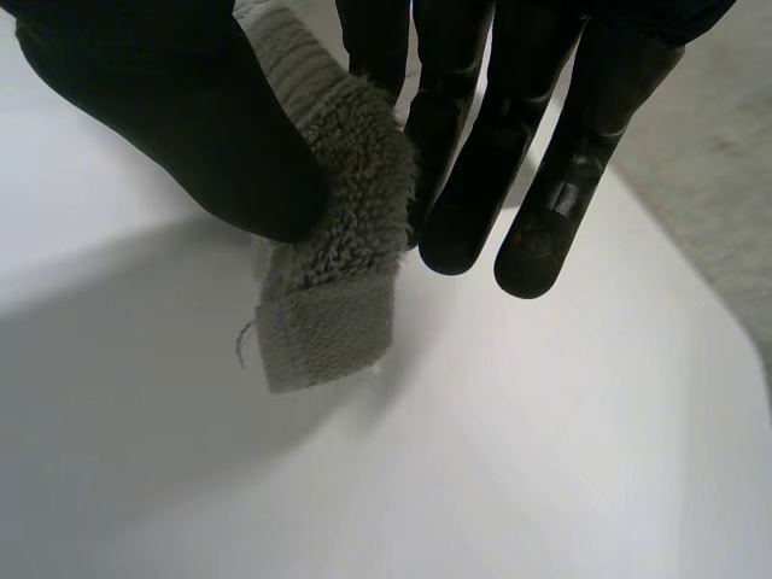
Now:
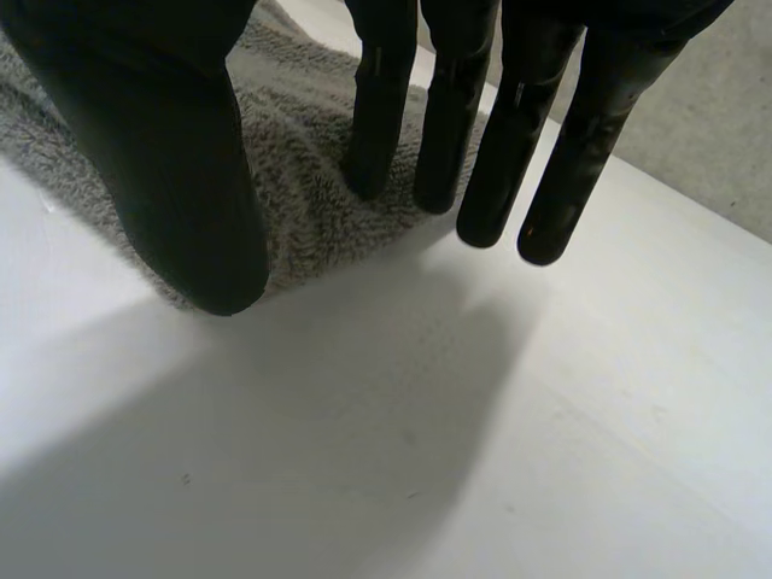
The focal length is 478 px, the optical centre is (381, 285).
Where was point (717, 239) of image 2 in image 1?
[615, 210]
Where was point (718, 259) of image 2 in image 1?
[604, 227]
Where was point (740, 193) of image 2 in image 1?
[654, 176]
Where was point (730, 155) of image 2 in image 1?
[657, 137]
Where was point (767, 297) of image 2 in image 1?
[629, 269]
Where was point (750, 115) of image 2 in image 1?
[685, 105]
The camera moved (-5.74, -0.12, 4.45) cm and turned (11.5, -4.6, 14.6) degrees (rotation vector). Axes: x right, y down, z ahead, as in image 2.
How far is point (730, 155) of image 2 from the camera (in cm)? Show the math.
In image 1: (657, 137)
Lens distortion: small
Corrected for the turn = (657, 137) rotated by (-11.5, 4.6, -14.6) degrees = (658, 164)
Disparity in x = 658 - 730 = -72 px
Pixels from centre = 658 - 381 = 277 px
Depth = (focal length × move right - pixels from centre × move ahead) / disparity = (478 × (-5.74) - 277 × 4.45) / (-72) = (-2743.72 - 1232.65) / (-72) = -3976.37 / (-72) = 55.2 cm
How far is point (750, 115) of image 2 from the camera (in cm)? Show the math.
In image 1: (685, 105)
Lens distortion: small
Corrected for the turn = (685, 105) rotated by (-11.5, 4.6, -14.6) degrees = (674, 129)
Disparity in x = 674 - 750 = -76 px
Pixels from centre = 674 - 381 = 293 px
Depth = (focal length × move right - pixels from centre × move ahead) / disparity = (478 × (-5.74) - 293 × 4.45) / (-76) = (-2743.72 - 1303.85) / (-76) = -4047.57 / (-76) = 53.3 cm
